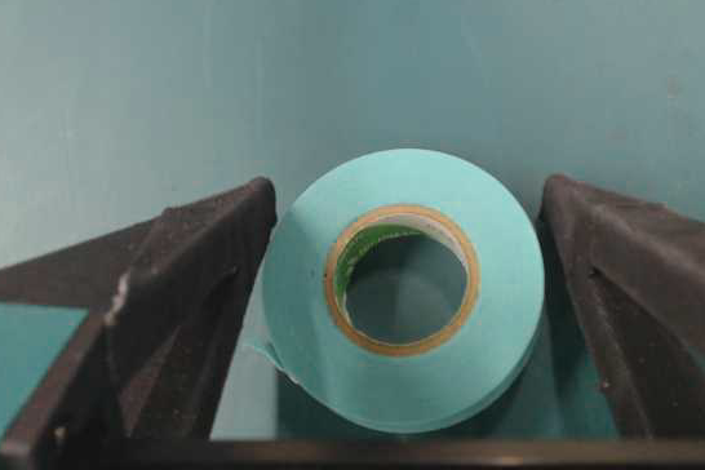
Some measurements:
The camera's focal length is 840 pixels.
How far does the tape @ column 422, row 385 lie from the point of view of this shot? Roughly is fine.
Close to 15 centimeters.
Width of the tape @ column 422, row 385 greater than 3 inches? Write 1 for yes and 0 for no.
0
